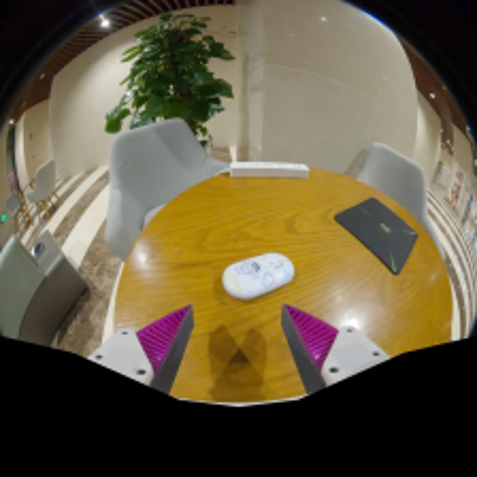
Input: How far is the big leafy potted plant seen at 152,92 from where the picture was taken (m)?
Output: 0.918 metres
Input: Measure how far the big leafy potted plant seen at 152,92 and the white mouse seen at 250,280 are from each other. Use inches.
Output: 57.4 inches
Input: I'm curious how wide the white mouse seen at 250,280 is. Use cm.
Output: 5.1 centimetres
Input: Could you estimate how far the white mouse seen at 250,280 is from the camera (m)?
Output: 0.243 metres
